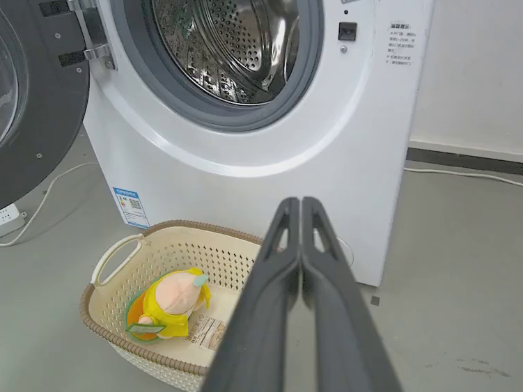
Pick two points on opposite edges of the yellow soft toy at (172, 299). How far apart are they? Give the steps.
Actual size ≈ 7.9 cm
Endpoints: (151, 283), (191, 313)
Size in pixels = √((191 - 151)² + (313 - 283)²) = 50 px
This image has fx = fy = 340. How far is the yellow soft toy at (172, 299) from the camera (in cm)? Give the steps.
Depth = focal length · actual size / size in pixels = 340 · 7.9 / 50 = 53.7 cm
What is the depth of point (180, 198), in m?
0.695
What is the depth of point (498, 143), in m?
0.960
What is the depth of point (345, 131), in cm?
48.8
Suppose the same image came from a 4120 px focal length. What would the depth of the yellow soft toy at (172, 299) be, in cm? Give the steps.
Depth = focal length · actual size / size in pixels = 4120 · 7.9 / 50 = 651.0 cm
